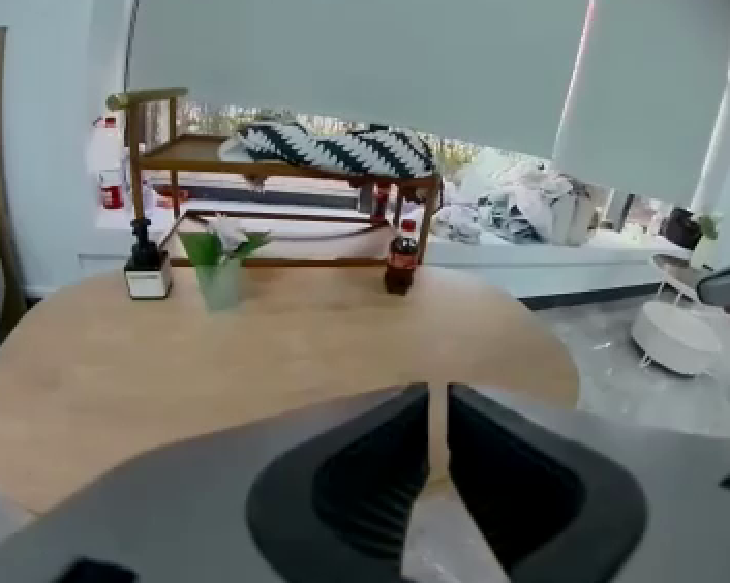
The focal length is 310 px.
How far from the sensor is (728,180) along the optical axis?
1.26 m

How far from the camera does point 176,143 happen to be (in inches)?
28.37

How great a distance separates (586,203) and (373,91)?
3.473ft

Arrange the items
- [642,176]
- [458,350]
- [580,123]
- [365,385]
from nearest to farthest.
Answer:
[365,385]
[458,350]
[580,123]
[642,176]

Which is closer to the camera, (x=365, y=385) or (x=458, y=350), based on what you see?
(x=365, y=385)

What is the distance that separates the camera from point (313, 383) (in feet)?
1.49

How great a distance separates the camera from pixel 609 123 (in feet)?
3.62

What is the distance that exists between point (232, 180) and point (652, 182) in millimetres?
2339

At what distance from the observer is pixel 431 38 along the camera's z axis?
2.802 feet

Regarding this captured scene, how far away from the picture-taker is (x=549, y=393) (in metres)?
0.45

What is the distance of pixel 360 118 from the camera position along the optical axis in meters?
1.00

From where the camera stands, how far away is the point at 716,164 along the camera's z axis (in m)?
1.30

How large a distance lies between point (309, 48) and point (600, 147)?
1442 millimetres

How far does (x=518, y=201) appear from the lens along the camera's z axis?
1180mm

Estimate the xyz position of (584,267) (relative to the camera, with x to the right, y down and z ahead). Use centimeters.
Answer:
(112.2, -9.2, 135.7)

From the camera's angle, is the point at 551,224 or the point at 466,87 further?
the point at 551,224

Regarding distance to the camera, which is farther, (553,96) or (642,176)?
(642,176)

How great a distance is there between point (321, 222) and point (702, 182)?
2.83 m

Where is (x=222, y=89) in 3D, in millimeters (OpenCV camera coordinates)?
(-498, -626, 889)

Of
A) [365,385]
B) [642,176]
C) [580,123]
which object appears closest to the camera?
[365,385]

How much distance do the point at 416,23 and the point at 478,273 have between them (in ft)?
3.27

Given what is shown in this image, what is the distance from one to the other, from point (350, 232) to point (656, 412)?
1364 mm

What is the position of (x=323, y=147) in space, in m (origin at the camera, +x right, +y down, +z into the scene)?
(-0.089, -0.274, 0.576)
